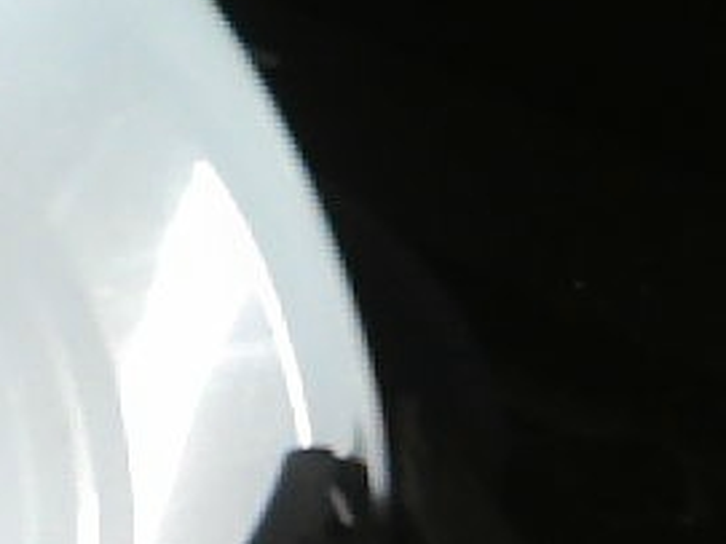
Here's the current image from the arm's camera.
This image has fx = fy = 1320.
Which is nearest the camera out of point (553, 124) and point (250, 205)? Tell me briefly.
Point (250, 205) sits closer.

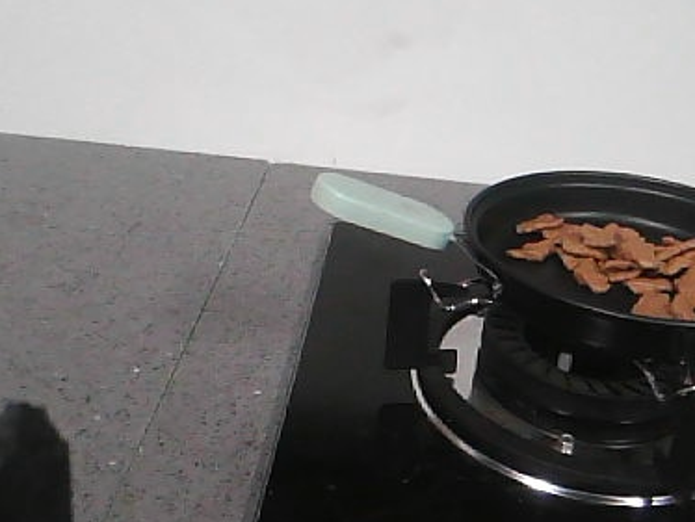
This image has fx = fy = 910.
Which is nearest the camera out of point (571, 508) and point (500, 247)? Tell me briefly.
Point (571, 508) sits closer.

